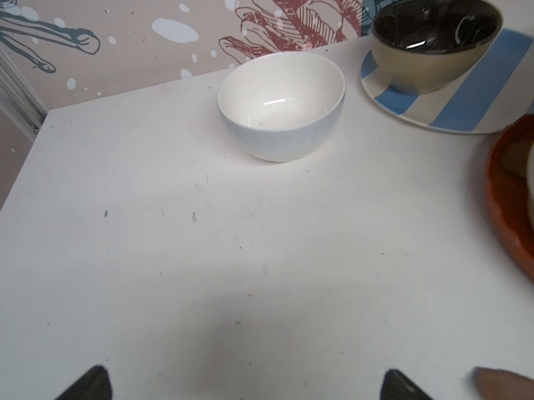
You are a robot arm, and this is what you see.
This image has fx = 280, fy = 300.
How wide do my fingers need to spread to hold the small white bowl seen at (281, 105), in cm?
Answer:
11.2 cm.
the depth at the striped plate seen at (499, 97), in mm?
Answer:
287 mm.
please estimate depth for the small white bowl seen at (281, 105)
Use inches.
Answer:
12.1 in.
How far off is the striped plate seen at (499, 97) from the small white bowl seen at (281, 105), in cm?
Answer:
22.5 cm.
